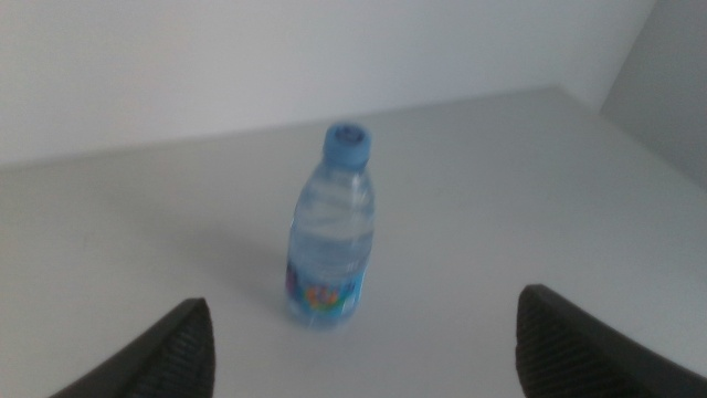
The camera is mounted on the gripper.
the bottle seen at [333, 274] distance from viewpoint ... 37 cm
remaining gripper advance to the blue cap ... 21 cm
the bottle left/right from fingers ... Left 2 cm
